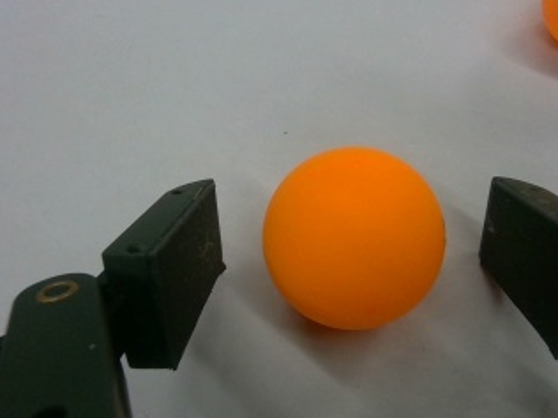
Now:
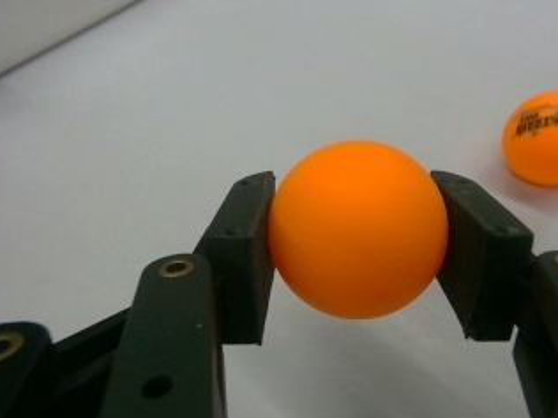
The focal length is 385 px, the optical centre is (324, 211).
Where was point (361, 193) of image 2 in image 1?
moved
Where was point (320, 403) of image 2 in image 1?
[284, 332]
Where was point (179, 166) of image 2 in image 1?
[101, 30]
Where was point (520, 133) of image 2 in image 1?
out of view
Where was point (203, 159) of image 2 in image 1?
[134, 21]
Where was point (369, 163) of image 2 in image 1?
moved
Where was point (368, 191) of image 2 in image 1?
moved
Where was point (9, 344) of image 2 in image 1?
on the gripper
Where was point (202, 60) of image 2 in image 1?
out of view
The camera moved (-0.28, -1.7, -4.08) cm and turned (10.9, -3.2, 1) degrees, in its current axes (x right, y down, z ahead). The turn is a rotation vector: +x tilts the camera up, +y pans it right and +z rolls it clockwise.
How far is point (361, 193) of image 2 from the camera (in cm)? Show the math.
In image 1: it moved, so can't triangulate
Depth by eye ≈ 7.7 cm
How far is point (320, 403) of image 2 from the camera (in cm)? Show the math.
In image 1: (284, 332)
Lens distortion: small
With the camera's turn undone = (284, 332) rotated by (-10.9, 3.2, -1) degrees = (306, 419)
Disparity in y = 419 − 403 = 16 px
Pixels from centre = 419 − 211 = 208 px
Depth = (focal length × move down − pixels from centre × move ahead) ÷ disparity = (385 × (-1.7) − 208 × (-4.08)) ÷ 16 = (-654.5 − (-848.64)) ÷ 16 = 194.14 ÷ 16 = 12.1 cm
